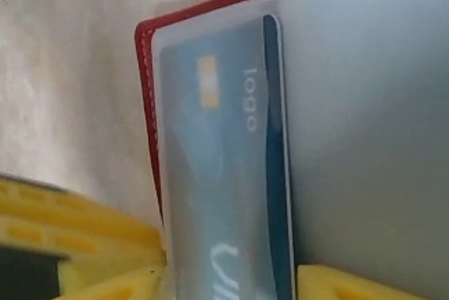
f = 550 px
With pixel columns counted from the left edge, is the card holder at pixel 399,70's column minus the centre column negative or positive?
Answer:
Positive
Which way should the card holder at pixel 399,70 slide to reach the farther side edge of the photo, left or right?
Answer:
Left
